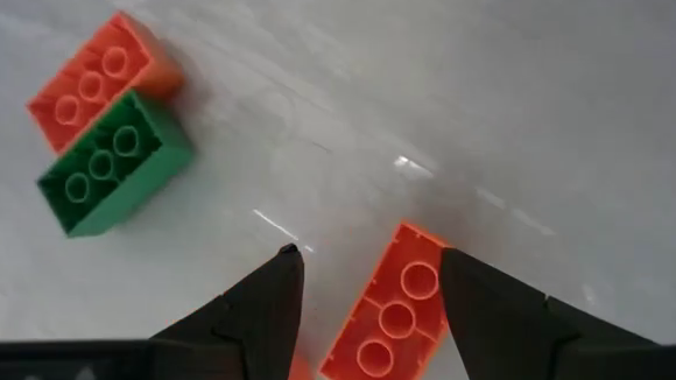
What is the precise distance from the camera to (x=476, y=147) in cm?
14.4

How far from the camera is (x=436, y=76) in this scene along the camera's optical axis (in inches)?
5.86

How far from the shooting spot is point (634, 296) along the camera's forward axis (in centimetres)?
12.9

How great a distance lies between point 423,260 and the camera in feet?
0.416

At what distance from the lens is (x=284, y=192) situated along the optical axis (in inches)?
6.36

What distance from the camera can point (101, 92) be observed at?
161 millimetres

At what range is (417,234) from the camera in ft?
0.416

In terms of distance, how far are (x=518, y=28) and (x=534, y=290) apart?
0.108 metres

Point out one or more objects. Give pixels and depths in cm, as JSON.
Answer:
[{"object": "orange block", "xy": [391, 317], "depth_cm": 12.7}, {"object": "green block", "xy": [111, 164], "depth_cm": 16.7}]

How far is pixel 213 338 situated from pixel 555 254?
12.5 cm

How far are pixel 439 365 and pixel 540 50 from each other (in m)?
0.125

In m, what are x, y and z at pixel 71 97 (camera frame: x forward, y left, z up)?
(0.165, 0.117, 0.041)

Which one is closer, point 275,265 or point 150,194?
point 275,265

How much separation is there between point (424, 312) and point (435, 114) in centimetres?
7.5

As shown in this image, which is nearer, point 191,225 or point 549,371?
point 549,371

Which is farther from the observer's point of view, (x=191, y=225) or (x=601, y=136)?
(x=191, y=225)

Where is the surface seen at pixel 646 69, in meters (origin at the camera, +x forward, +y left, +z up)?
(0.132, -0.108, 0.042)

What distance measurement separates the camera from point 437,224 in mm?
146
